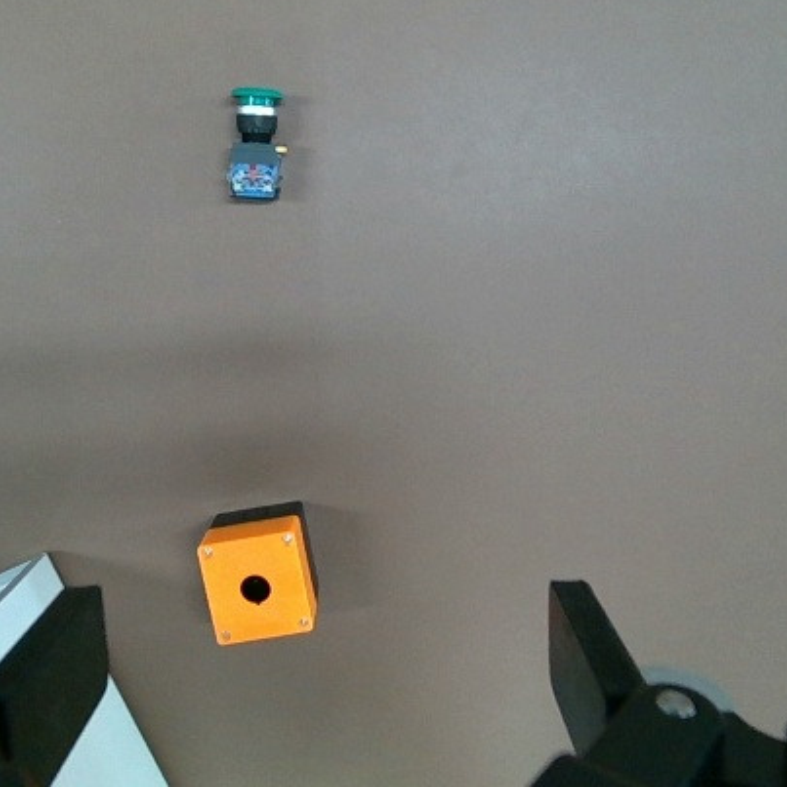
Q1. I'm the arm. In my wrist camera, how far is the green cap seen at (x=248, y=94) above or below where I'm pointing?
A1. Approximately 0.177 m up.

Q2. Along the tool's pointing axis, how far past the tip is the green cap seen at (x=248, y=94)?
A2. 0.398 m along the approach axis.

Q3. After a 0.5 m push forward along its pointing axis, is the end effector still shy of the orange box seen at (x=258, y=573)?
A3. no

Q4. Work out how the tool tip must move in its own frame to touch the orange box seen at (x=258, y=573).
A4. It's 0.072 m left, 0.166 m down and 0.367 m forward in the gripper's frame.

